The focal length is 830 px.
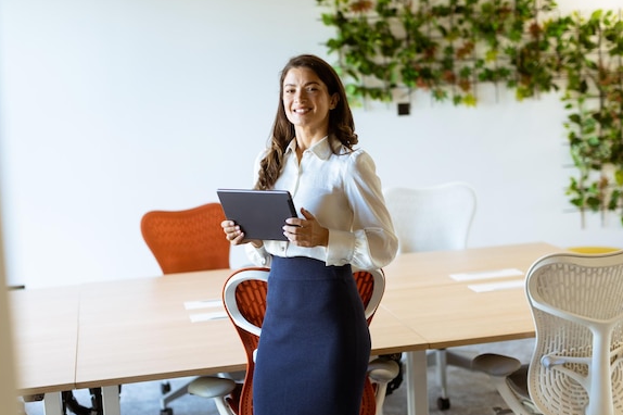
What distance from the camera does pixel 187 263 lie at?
161 inches

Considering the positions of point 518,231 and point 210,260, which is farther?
point 518,231

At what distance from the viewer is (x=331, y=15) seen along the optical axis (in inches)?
217

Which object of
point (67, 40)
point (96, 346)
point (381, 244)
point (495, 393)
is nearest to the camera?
point (381, 244)

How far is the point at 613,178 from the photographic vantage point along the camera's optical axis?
6083mm

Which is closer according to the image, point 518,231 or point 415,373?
point 415,373

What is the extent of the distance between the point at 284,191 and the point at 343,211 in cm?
22

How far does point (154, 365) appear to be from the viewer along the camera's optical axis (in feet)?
8.06

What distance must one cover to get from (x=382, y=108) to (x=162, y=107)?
1.49 m

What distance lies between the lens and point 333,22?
5511 millimetres

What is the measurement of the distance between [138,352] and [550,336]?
50.5 inches

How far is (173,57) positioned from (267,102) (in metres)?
0.68

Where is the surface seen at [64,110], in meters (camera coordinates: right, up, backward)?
(-1.56, 0.61, -5.24)

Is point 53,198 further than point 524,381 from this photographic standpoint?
Yes

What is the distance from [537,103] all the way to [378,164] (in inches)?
48.9

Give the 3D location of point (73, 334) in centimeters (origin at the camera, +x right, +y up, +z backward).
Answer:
(-83, -44, -288)

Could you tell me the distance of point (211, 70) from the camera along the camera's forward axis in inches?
214

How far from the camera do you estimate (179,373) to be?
2.39 metres

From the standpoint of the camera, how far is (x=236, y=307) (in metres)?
2.43

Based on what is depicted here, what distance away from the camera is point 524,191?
5.97m

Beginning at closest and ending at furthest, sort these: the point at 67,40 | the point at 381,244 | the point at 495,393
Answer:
the point at 381,244
the point at 495,393
the point at 67,40

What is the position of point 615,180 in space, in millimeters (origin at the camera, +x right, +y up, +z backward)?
(2212, 193, -6051)

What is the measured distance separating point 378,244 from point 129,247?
11.7 ft
